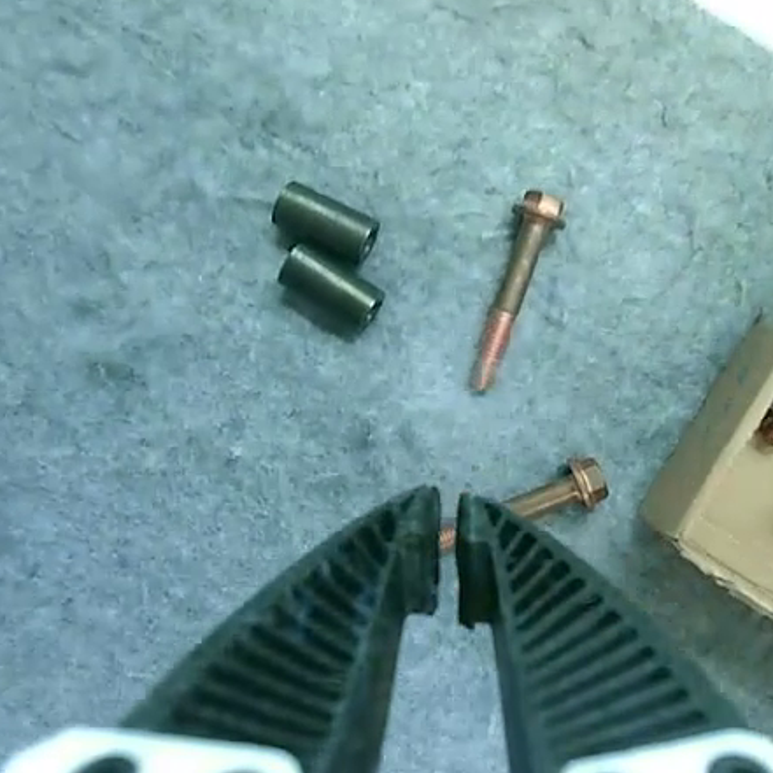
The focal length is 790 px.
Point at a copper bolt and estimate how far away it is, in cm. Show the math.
Pixel: (542, 212)
Edges: (472, 371), (549, 197)
Size in the image = √((549 − 472)² + (371 − 197)²) = 190 px
Physical size ≈ 6.9 cm
Depth = focal length × physical size / size in the image = 790 × 6.9 / 190 = 28.7 cm
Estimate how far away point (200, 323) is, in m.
0.287
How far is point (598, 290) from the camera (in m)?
0.297
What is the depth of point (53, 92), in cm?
29.0
